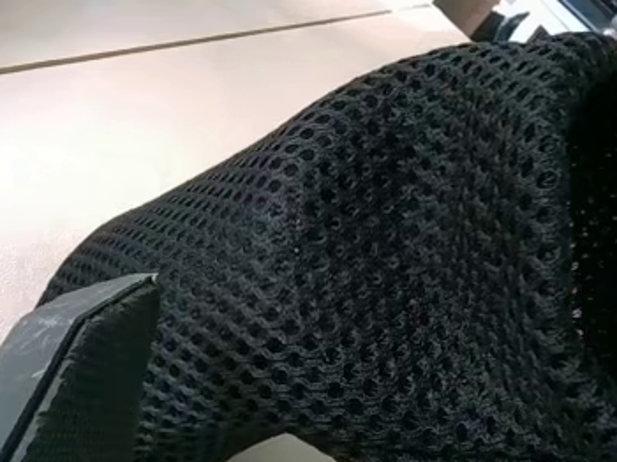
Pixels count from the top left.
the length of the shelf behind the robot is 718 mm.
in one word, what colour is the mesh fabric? black
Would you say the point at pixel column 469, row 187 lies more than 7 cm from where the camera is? yes
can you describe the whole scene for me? a piece of dark, holey mesh fabric fills most of the view, with a pale surface behind it that has a thin brown line across it. a grey gripper finger with a dark ridged side pokes in at the lower left. some partly visible objects sit in the top right corner.
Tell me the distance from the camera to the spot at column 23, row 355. about 7.3 cm
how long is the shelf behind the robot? 718 mm
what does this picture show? a close-up of black mesh fabric with round holes, draped over a pale surface next to part of a grey gripper finger.
